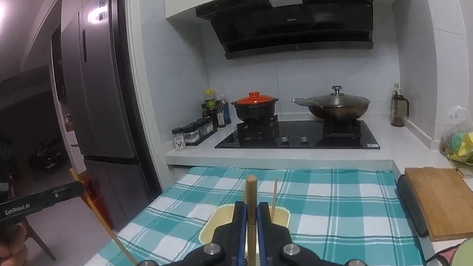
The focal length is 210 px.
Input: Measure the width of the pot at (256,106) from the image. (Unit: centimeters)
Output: 20.0
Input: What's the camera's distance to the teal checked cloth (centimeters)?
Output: 52.2
